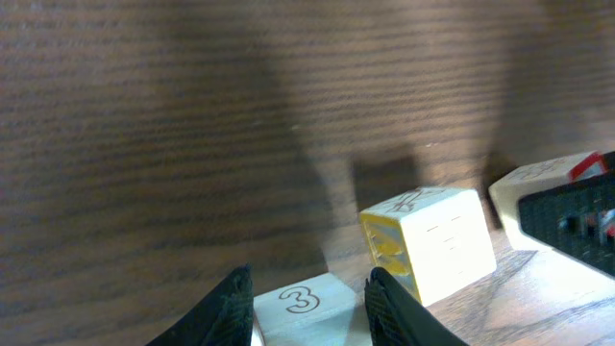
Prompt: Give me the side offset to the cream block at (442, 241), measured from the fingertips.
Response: From here, 43 millimetres to the right.

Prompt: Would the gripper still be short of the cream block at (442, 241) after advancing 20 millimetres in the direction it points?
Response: Nope.

